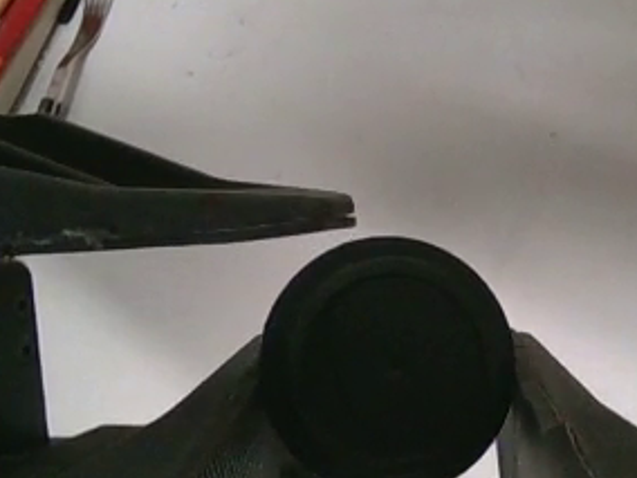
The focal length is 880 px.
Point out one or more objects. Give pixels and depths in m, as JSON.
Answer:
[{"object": "black capsule", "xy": [389, 366], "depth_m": 0.125}]

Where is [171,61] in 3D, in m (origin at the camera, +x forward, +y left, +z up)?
(0.481, 0.077, 0.094)

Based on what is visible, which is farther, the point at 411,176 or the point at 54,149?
the point at 411,176

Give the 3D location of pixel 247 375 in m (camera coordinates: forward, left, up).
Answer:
(0.124, 0.010, -0.019)

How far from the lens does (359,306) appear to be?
12.6 cm

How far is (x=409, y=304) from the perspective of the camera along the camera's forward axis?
0.413 ft

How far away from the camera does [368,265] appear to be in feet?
0.414

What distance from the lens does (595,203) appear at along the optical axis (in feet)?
0.967

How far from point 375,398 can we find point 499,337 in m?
0.020

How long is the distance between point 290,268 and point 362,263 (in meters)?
0.251

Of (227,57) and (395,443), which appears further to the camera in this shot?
(227,57)

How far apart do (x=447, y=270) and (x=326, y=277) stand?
1.8 cm

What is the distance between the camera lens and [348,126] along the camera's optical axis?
0.380 metres

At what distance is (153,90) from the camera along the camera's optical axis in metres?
0.483

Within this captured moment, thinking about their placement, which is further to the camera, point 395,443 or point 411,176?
point 411,176

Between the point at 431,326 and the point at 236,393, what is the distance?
0.098 ft

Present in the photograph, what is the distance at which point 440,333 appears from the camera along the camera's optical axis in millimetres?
126

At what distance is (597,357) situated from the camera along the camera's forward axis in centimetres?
27.8
